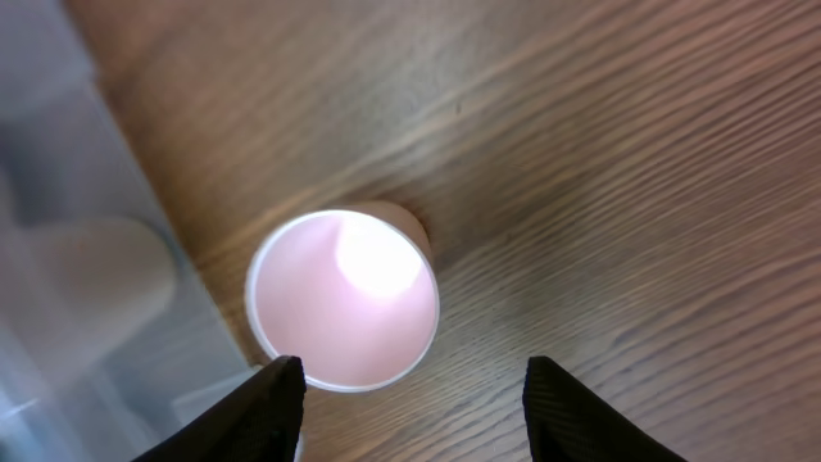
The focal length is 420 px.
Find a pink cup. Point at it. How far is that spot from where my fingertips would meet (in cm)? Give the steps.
Where the fingertips would meet: pixel (406, 382), depth: about 9.5 cm
Pink cup: pixel (340, 284), depth: about 23.0 cm
Forward = object depth - fingertip depth = 23.0 - 9.5 = 13.5 cm
Right of the fingertips: about -3.6 cm
Down from the fingertips: about -0.5 cm
Straight-line distance = sqrt(forward^2 + right^2 + down^2) = sqrt(13.5^2 + (-3.6)^2 + (-0.5)^2) = 14.0 cm
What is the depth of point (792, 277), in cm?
22.0
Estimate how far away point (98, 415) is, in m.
0.300
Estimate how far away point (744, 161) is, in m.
0.210
